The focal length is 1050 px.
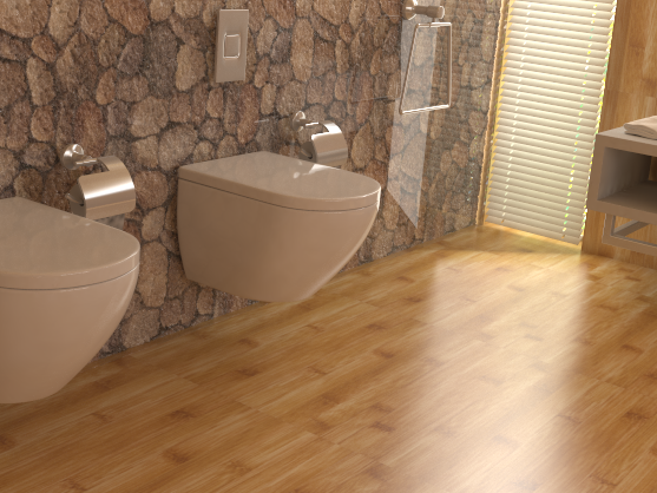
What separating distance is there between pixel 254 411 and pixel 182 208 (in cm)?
61

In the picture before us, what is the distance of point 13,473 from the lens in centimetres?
227

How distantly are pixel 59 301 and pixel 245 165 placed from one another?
40.5 inches

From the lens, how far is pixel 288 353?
299 cm

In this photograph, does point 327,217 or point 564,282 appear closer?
point 327,217

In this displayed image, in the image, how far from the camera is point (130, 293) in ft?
7.05

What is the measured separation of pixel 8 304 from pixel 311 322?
1.37 meters

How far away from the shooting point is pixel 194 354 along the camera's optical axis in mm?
2932

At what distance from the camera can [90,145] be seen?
2.60 metres

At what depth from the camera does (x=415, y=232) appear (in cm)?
400

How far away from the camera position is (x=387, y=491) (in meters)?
2.31

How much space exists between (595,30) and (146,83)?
2016 millimetres

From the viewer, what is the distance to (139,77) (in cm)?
267

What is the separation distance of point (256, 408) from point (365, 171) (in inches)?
47.8

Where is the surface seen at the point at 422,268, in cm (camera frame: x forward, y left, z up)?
(382, -34, -8)

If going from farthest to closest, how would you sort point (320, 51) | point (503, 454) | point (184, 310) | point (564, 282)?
point (564, 282), point (320, 51), point (184, 310), point (503, 454)

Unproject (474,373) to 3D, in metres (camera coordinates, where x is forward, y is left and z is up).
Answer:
(2.95, -0.41, -0.36)

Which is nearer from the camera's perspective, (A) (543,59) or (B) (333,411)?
(B) (333,411)

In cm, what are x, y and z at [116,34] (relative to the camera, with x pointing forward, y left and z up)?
(257, 52, 52)

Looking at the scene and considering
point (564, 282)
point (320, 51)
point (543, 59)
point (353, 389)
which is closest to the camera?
point (353, 389)

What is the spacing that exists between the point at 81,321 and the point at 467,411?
1.11m

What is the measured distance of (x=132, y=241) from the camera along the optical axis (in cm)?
219

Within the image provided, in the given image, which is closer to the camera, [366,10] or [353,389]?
[353,389]
